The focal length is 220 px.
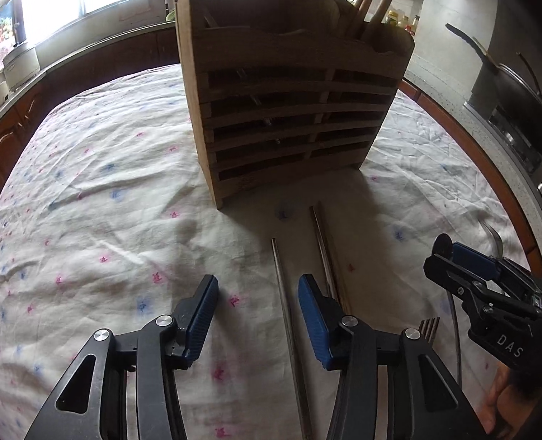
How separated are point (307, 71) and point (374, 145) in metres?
0.162

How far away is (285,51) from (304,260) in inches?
4.64

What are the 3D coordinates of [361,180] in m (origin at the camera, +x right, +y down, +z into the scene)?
(0.081, -0.035, 0.186)

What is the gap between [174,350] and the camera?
0.061 metres

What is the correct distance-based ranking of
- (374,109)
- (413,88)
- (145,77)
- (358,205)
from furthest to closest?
(413,88), (145,77), (358,205), (374,109)

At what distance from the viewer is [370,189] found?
18.1 cm

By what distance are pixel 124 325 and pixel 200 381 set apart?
0.055 m

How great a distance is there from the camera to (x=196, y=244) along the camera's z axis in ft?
0.439

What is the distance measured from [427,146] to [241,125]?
28.8 cm

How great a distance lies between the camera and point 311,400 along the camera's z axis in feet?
0.295

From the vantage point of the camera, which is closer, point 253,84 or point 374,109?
point 253,84

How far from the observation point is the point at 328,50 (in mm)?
85

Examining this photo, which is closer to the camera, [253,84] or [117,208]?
[253,84]

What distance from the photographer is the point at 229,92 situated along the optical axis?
0.088m

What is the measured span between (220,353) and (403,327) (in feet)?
0.387

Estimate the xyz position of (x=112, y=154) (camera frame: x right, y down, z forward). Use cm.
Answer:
(-15.7, -6.7, 17.2)

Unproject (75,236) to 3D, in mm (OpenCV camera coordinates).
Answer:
(-151, 12, 122)

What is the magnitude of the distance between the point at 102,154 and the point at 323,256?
0.750 ft

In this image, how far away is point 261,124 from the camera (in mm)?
115

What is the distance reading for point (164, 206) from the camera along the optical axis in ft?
0.480

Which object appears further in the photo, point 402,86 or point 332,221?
point 402,86

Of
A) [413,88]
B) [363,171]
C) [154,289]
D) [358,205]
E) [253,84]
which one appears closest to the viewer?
[253,84]

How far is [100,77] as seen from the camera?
0.748 meters
